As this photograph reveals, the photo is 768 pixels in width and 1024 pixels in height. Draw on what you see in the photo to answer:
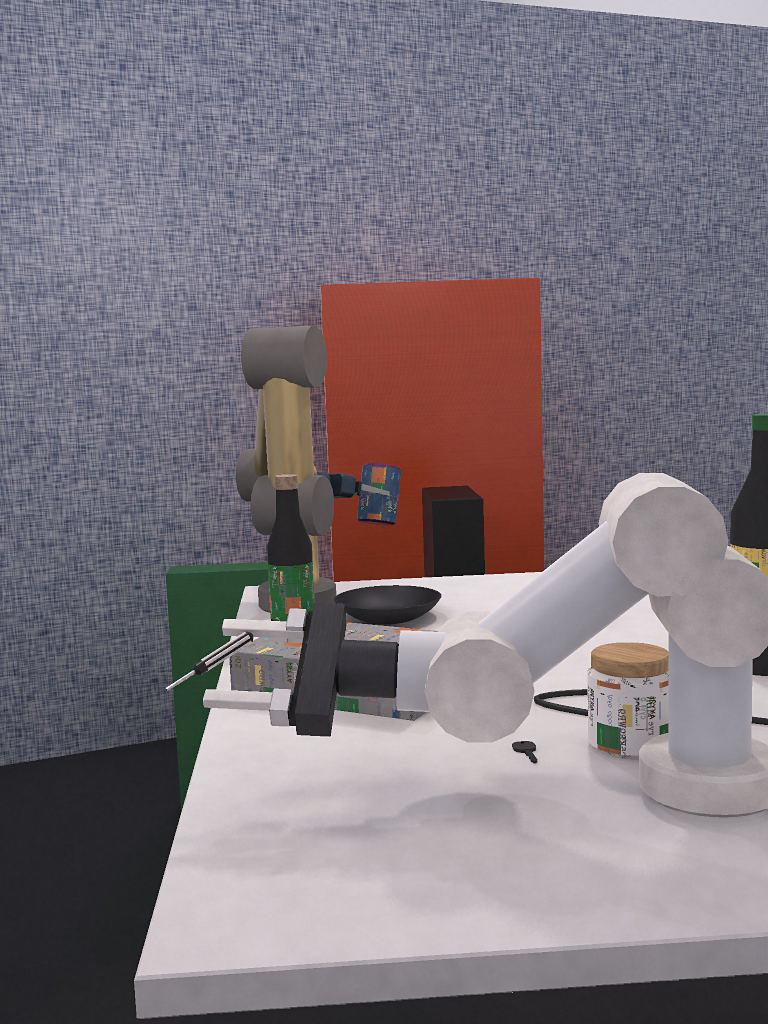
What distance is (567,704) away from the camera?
1195 millimetres

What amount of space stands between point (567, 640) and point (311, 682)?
0.721 feet

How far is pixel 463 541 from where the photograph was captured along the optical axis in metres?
2.865

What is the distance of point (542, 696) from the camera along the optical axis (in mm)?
1210

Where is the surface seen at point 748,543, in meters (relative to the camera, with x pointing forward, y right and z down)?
(1.258, 0.420, 0.036)

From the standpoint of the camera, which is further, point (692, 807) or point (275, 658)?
point (275, 658)

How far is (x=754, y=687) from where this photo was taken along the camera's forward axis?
1230mm

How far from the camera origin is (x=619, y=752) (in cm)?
102.8

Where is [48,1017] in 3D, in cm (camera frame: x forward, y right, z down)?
(218.1, -67.0, 101.0)

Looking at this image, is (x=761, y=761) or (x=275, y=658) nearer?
(x=761, y=761)

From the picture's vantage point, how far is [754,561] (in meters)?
1.256

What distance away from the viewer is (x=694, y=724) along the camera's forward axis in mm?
917

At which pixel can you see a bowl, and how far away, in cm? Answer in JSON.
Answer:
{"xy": [388, 601], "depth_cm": 166.3}

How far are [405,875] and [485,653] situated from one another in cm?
18.9

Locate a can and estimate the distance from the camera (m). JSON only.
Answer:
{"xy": [379, 503], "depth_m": 2.024}

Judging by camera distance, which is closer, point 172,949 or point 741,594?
point 172,949

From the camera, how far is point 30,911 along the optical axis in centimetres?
260.6

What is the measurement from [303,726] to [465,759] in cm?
20.3

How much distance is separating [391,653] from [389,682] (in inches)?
0.98
